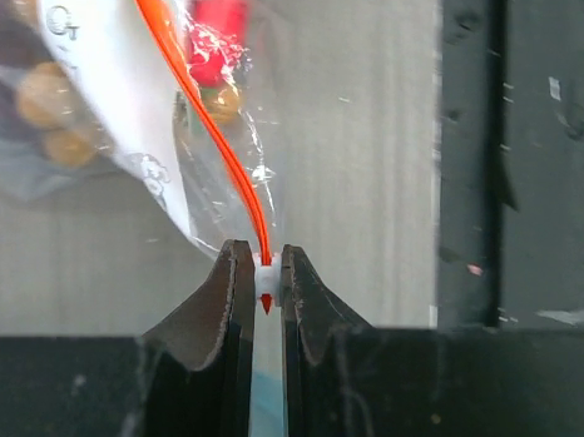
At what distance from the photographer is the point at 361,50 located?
11.46 inches

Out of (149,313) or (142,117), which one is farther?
(149,313)

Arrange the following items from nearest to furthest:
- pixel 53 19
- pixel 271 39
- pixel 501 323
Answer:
1. pixel 53 19
2. pixel 271 39
3. pixel 501 323

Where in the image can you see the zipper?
(196, 105)

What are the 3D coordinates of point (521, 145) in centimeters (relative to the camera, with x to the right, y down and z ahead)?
(14.1, -4.5, 30.3)

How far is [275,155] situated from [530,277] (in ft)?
0.58

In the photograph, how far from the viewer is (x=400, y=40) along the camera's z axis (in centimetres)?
29.2

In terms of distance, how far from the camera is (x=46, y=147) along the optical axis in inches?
11.22

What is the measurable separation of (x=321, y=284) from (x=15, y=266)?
0.25 m

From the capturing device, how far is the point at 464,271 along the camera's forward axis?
32.4 cm

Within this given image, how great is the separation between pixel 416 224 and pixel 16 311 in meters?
0.25

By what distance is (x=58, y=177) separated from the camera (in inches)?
11.30

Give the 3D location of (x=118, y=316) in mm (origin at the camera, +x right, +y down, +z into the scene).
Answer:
(-105, 59, 298)

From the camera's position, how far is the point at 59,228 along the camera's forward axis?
290 mm

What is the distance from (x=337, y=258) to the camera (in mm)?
303

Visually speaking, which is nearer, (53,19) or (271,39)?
(53,19)

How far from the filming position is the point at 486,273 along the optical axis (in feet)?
1.06

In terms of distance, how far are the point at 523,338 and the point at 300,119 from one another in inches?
10.49
